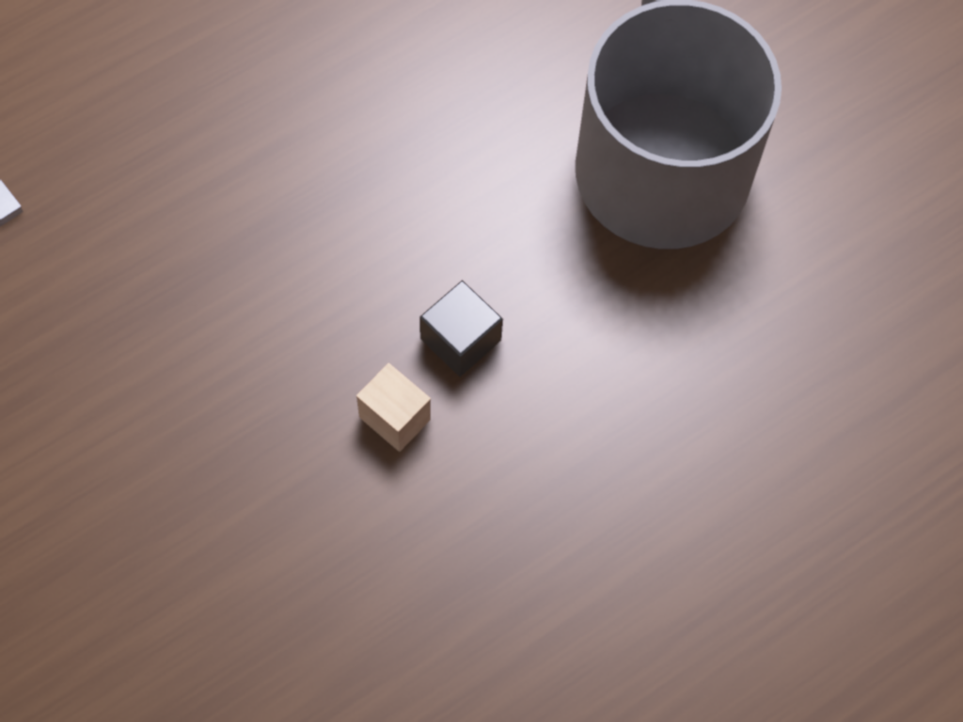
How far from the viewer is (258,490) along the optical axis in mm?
812

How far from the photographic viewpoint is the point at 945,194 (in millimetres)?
879

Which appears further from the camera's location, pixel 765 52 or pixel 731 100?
pixel 731 100

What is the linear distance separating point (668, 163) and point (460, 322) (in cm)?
12.0

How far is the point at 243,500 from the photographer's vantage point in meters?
0.81

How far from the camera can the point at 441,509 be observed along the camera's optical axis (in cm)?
81.1

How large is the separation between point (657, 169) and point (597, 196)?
0.203ft

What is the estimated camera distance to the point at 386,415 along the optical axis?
2.620ft

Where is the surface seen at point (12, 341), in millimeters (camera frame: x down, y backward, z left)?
(-9, -838, 222)

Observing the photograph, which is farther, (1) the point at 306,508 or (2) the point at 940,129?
(2) the point at 940,129

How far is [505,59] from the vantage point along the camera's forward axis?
35.60 inches

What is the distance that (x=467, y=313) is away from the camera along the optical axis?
2.685ft

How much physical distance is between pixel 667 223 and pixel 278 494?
22.3 cm

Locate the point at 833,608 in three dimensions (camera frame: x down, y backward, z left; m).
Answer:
(0.112, -0.796, -0.159)

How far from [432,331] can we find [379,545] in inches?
4.00

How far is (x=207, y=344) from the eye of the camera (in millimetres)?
840

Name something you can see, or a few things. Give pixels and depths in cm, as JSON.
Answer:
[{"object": "block", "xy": [394, 407], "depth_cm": 80.0}]

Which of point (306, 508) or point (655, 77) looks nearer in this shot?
point (306, 508)
